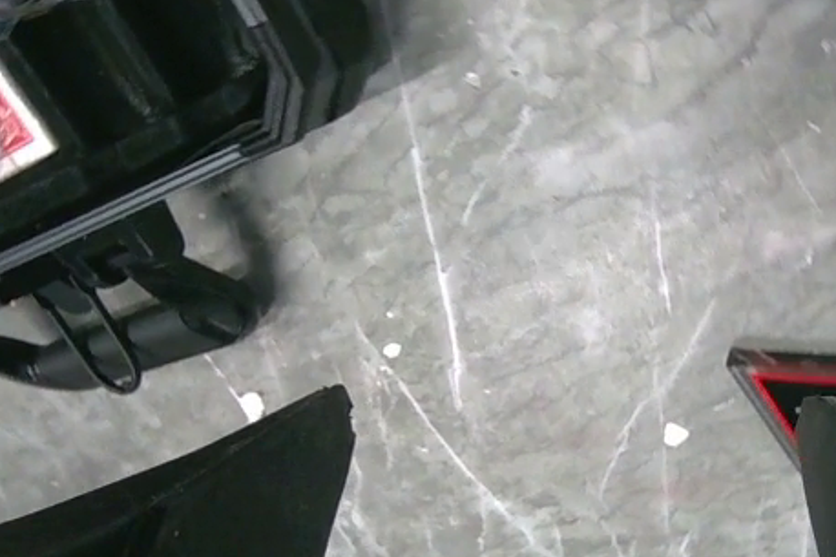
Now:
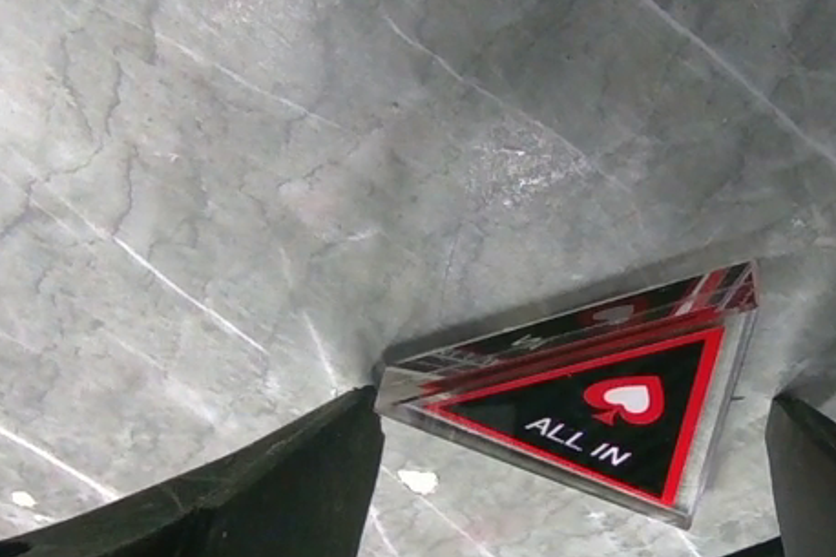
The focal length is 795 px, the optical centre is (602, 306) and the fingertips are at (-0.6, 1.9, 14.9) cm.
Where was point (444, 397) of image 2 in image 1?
[766, 374]
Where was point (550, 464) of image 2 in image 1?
[786, 447]
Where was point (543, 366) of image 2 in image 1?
[831, 376]
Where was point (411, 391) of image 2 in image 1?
[746, 365]
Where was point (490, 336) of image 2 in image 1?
[802, 352]
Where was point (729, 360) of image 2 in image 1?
out of view
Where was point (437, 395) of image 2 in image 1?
[762, 371]
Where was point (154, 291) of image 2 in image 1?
[645, 254]
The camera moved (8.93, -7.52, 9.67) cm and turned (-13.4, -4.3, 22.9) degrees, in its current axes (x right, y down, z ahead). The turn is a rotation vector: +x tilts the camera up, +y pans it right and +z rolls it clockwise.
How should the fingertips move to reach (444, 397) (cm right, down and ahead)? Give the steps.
Match in image 1: (766, 374)
Lens distortion: small
Without the rotation = (766, 374) rotated by (13.4, 4.3, -22.9) degrees = (808, 107)
Disparity in x = 808 - 444 = 364 px
Pixels from centre = 808 - 602 = 206 px
Depth = (focal length * move right - pixels from centre * move ahead) / disparity = (795 * 8.93 - 206 * 9.67) / 364 = (7099.35 - 1992.02) / 364 = 5107.33 / 364 = 14.0 cm
Right of the camera = (x - centre x) * depth / focal length = (444 - 602) * 14.0 / 795 = -2.8 cm
Down from the camera = (y - centre y) * depth / focal length = (397 - 306) * 14.0 / 795 = 1.6 cm
Offset = (right, down, depth) - fingertips = (-2.8, 1.6, 14.0) - (-0.6, 1.9, 14.9) = (-2.2, -0.3, -0.9) cm
Between the fingers? maybe
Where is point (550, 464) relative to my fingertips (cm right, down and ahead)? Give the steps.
Match in image 1: (786, 447)
Lens distortion: small
Without the rotation = (786, 447) rotated by (13.4, 4.3, -22.9) degrees = (853, 169)
Disparity in x = 853 - 550 = 303 px
Pixels from centre = 853 - 602 = 251 px
Depth = (focal length * move right - pixels from centre * move ahead) / disparity = (795 * 8.93 - 251 * 9.67) / 303 = (7099.35 - 2427.17) / 303 = 4672.18 / 303 = 15.4 cm
Right of the camera = (x - centre x) * depth / focal length = (550 - 602) * 15.4 / 795 = -1.0 cm
Down from the camera = (y - centre y) * depth / focal length = (464 - 306) * 15.4 / 795 = 3.1 cm
Offset = (right, down, depth) - fingertips = (-1.0, 3.1, 15.4) - (-0.6, 1.9, 14.9) = (-0.4, 1.2, 0.5) cm
Between the fingers? maybe
